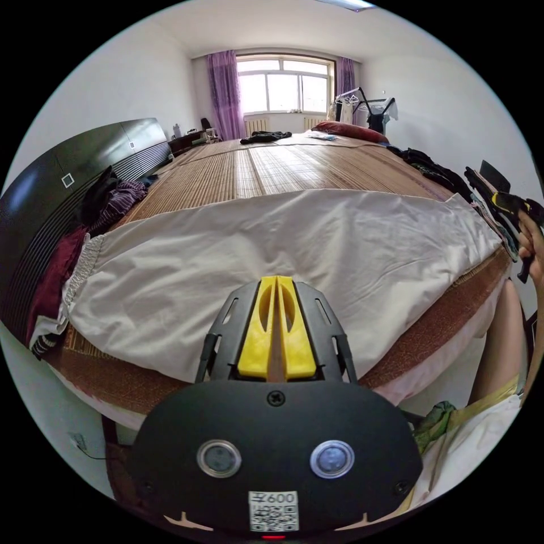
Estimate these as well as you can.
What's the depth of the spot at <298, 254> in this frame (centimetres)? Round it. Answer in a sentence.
Judging by eye, the spot at <298, 254> is 29 centimetres from the camera.
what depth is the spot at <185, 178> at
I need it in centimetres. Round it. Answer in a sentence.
The spot at <185, 178> is at a depth of 78 centimetres.
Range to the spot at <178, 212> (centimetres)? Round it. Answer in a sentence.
Looking through the camera, the spot at <178, 212> is about 37 centimetres away.
